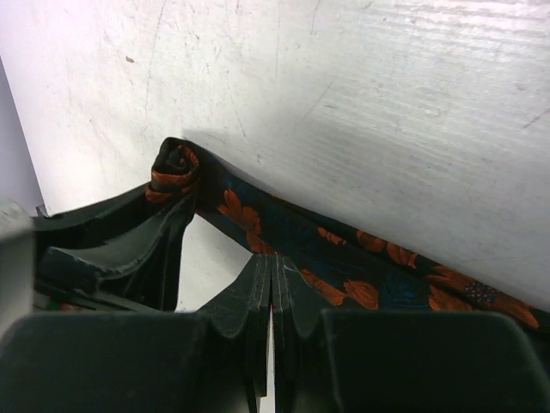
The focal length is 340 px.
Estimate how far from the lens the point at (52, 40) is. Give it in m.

0.350 m.

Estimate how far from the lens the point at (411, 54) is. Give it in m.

0.126 m.

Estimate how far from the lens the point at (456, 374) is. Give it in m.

0.029 m.

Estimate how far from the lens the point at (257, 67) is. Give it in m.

0.178 m.

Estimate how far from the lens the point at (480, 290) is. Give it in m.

0.134 m.

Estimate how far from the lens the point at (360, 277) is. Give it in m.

0.165 m.

